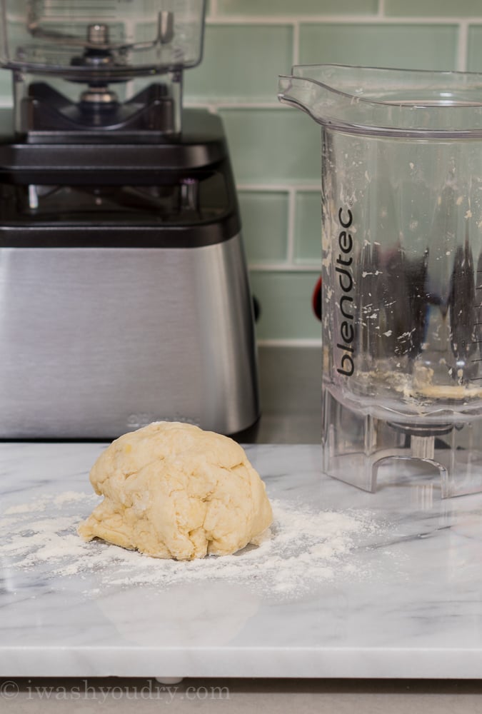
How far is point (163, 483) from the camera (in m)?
1.434
